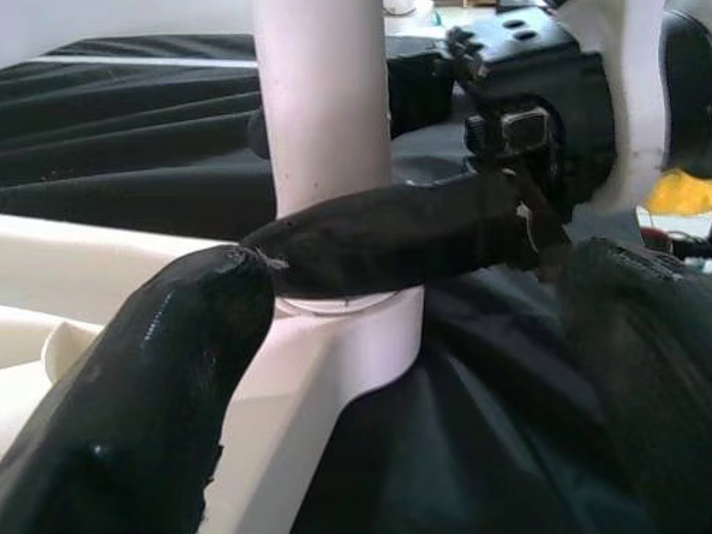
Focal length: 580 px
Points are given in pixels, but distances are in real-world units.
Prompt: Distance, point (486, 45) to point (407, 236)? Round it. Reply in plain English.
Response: They're about 6 cm apart.

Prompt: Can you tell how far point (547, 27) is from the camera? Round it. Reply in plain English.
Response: The camera is 14 cm from point (547, 27).

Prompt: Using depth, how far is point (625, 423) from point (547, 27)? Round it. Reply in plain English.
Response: That's roughly 11 cm.

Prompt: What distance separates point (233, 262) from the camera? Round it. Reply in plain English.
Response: Around 9 cm.

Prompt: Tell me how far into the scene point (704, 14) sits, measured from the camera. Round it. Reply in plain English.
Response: I'd say 15 cm.

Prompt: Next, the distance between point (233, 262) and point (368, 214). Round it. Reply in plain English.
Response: Roughly 5 cm.

